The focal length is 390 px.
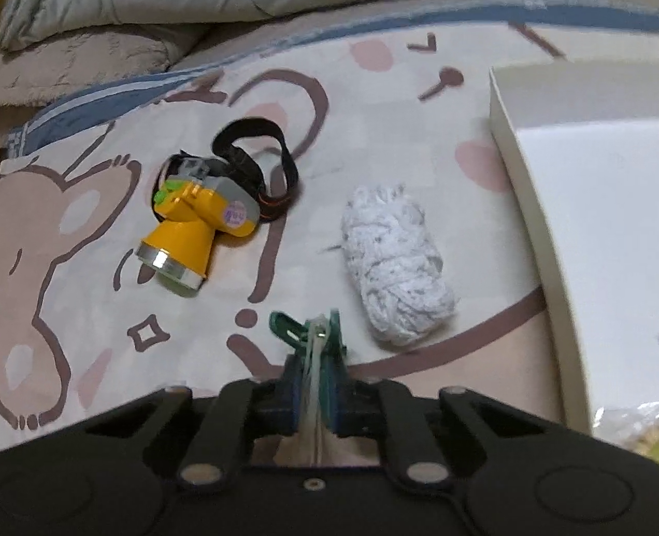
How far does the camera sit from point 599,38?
0.762 ft

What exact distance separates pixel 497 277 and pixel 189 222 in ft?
0.618

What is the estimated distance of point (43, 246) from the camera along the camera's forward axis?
0.334 meters

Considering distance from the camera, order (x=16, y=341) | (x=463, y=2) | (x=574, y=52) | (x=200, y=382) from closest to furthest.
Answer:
(x=200, y=382), (x=574, y=52), (x=16, y=341), (x=463, y=2)

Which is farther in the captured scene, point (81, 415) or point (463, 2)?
point (463, 2)

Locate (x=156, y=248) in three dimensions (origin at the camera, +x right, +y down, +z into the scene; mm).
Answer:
(-110, -12, 229)

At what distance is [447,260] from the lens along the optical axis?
20.2 cm

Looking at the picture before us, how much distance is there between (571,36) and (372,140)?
211 millimetres

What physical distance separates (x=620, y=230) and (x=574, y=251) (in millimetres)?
36

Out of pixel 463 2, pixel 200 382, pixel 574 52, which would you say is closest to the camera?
pixel 200 382

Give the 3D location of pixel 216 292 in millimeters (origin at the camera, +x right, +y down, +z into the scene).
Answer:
(-73, 16, 242)

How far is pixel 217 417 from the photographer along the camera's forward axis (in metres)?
0.076

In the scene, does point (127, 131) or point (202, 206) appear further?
point (127, 131)

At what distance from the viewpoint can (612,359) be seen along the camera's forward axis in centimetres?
14.6

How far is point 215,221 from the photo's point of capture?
0.772ft

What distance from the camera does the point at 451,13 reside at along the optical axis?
0.297 m

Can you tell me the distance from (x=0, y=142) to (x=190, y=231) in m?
0.579

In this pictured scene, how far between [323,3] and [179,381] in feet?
1.512

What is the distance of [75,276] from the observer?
293mm

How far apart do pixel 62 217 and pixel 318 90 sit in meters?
0.300

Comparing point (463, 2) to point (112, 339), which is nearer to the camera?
point (112, 339)

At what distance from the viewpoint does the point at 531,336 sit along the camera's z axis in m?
0.168

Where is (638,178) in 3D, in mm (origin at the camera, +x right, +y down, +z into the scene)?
(196, -56, 182)
